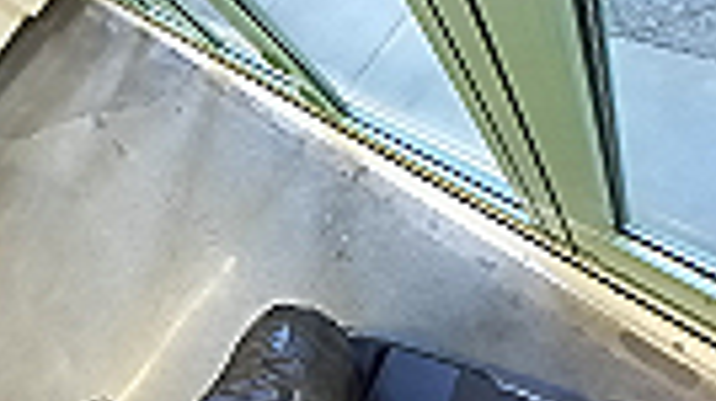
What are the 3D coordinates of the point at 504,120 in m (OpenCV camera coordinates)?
(0.216, -0.118, 0.699)

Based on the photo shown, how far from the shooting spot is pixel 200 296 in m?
1.695

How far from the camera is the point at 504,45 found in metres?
0.541

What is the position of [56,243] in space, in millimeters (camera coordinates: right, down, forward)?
(-1380, 196, 2292)

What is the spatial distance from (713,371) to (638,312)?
6.50 inches

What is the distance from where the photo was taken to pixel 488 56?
57.2cm

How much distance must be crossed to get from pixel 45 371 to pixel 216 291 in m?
0.858

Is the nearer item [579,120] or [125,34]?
[579,120]

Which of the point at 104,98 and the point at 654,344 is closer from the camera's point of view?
the point at 654,344

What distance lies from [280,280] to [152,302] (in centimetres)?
57.6

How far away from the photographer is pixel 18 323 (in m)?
2.174

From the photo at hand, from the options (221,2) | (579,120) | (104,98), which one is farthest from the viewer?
(104,98)

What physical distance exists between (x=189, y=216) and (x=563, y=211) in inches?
56.47

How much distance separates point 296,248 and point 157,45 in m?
1.663

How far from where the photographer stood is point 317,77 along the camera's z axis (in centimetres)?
149.8

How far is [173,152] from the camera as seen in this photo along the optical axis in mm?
2126

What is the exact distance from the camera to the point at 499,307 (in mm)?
1173

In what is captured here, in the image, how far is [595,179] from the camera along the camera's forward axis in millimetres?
713

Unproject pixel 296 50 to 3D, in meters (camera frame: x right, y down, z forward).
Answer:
(-0.177, -0.434, 1.403)

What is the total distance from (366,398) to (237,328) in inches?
25.83

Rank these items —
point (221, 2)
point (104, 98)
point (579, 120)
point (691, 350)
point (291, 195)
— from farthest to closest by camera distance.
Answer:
point (104, 98) → point (291, 195) → point (221, 2) → point (691, 350) → point (579, 120)

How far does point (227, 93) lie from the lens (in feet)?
6.907
